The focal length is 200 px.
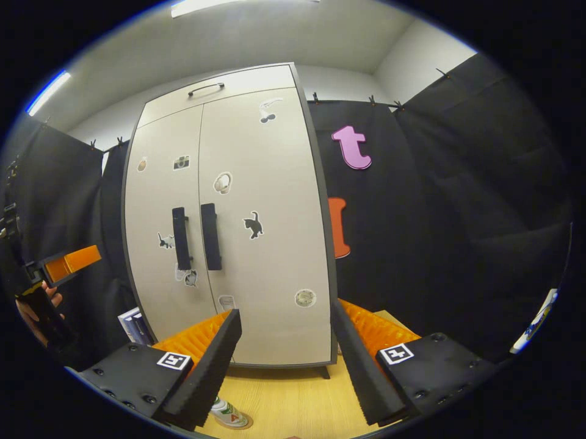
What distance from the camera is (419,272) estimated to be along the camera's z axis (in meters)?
0.861

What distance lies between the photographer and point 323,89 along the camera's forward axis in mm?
1229

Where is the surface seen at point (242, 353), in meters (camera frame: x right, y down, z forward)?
(-0.116, 0.368, 0.352)

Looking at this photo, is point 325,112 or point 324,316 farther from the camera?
point 325,112

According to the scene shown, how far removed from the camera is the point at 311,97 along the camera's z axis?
1.011 m

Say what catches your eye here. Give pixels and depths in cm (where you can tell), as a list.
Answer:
- tall pale-grey two-door cabinet [260, 255]: 35.5 cm
- wooden floor [290, 402]

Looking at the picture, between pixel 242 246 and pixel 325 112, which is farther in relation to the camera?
pixel 325 112

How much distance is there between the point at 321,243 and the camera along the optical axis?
0.359 meters

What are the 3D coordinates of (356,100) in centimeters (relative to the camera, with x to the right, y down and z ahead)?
(48.7, -100.4, 114.2)

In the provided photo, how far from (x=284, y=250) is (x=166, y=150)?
0.386 m

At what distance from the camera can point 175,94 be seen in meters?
0.406

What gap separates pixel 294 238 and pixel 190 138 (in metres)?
0.351

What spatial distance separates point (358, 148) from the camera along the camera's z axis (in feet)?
3.078

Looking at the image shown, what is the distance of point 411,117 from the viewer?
844mm

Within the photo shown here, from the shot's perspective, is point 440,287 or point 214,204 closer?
point 214,204

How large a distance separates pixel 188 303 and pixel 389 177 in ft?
3.418

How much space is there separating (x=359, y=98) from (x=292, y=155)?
1.297 metres

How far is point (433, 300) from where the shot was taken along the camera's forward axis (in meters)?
0.769
